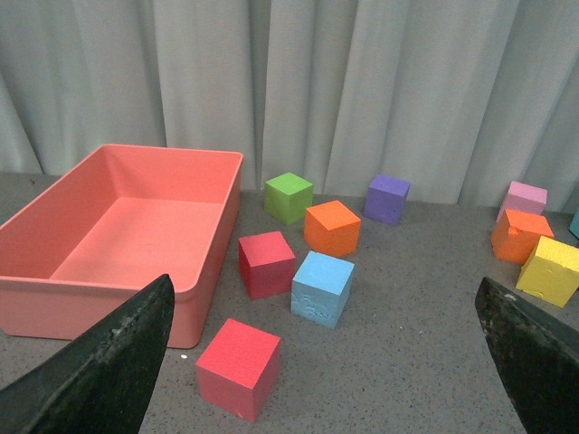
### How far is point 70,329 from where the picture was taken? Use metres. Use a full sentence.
The z-distance from the camera to point 70,329 is 0.390 metres.

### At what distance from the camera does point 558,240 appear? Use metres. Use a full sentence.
Point 558,240 is at a depth of 0.635 metres.

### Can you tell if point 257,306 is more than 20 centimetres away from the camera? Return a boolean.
True

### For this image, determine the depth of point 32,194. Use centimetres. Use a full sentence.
The z-distance from the camera to point 32,194 is 66.7 centimetres.

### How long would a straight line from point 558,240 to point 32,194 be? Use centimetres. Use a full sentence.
The Euclidean distance from point 558,240 to point 32,194 measures 96.2 centimetres.

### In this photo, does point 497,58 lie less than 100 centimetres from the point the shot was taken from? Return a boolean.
True

